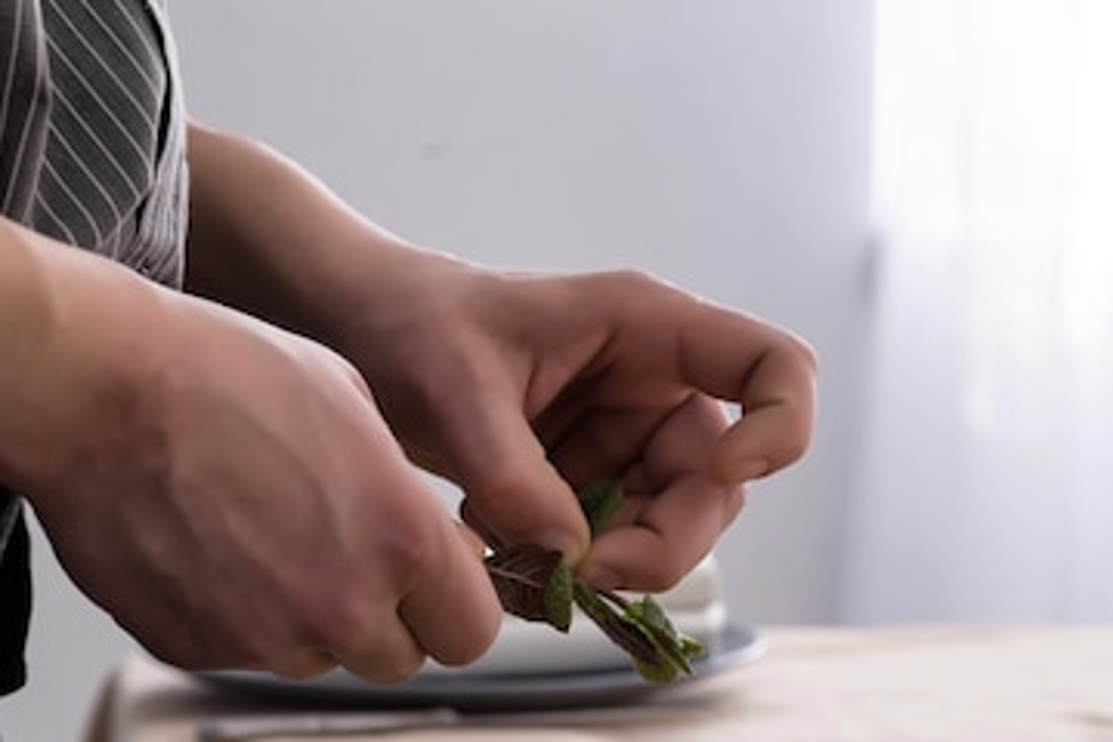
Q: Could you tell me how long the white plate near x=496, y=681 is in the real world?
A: approx. 0.8 feet
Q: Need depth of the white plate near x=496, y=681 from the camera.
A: approx. 6.0 feet
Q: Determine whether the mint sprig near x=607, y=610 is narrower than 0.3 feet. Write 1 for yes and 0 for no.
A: 1
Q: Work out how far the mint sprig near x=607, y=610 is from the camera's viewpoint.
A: approx. 4.1 feet
